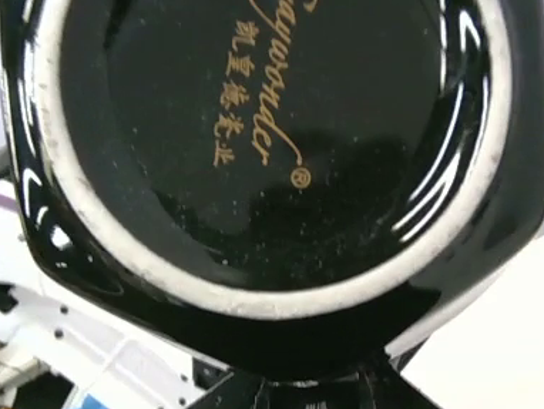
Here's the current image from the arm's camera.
distant one of the point at (202, 352), the point at (47, 351) ... the point at (47, 351)
viewer distance to the point at (316, 299) ... 8.7 centimeters
the point at (306, 399) camera distance ... 9.6 centimeters
measured distance the point at (154, 141) to the point at (306, 399) ... 5.1 centimeters
viewer distance to the point at (154, 141) ... 9.4 centimeters
lens-to-point at (204, 109) distance ... 9.4 centimeters
camera depth of the point at (128, 6) ... 9.4 centimeters
